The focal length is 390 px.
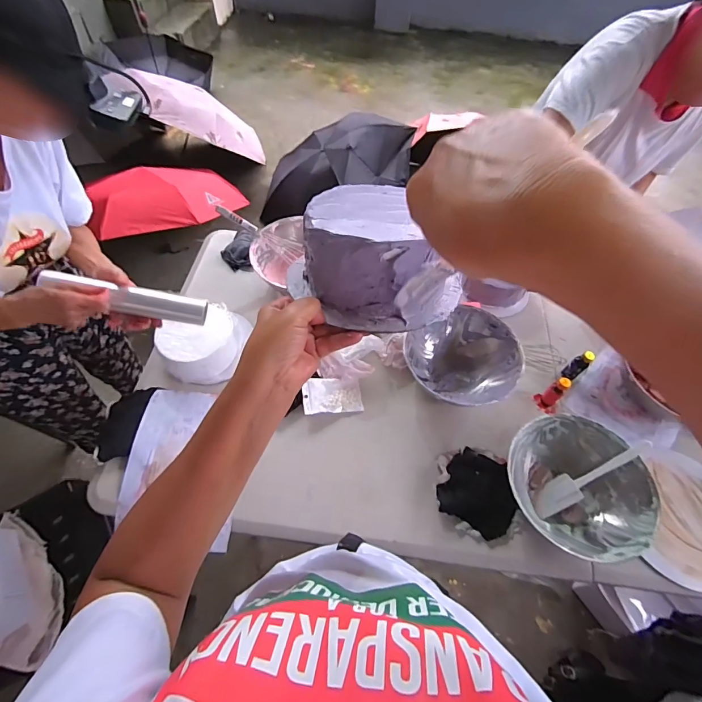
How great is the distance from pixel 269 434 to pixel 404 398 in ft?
1.738

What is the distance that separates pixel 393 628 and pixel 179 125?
8.011 ft

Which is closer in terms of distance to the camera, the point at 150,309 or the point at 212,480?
the point at 212,480

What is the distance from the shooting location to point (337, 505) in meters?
0.731

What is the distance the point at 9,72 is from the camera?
0.536 m

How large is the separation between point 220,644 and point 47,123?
81.4 cm

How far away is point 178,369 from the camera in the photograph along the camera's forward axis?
2.695 ft

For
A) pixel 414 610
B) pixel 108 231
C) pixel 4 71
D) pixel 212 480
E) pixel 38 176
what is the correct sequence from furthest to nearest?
pixel 108 231
pixel 38 176
pixel 4 71
pixel 212 480
pixel 414 610

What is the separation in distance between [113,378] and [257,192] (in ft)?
5.978

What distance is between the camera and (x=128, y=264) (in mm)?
2002

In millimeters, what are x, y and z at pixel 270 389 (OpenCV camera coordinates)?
(-72, 34, 349)

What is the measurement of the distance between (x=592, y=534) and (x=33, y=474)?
188.9 centimetres

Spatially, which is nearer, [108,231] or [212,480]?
[212,480]

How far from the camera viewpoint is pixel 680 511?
0.752m

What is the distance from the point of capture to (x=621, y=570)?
2.359 feet

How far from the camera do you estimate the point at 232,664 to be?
22.9 centimetres

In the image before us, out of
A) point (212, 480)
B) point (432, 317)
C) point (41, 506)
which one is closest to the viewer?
point (212, 480)

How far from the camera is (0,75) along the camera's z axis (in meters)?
0.539

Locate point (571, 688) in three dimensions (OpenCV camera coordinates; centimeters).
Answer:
(67.5, 103.3, 120.1)

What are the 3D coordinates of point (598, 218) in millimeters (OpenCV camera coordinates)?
(99, -53, 157)

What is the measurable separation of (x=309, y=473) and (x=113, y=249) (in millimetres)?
1702

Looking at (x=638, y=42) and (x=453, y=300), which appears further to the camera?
(x=638, y=42)

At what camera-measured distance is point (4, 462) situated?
1532 mm
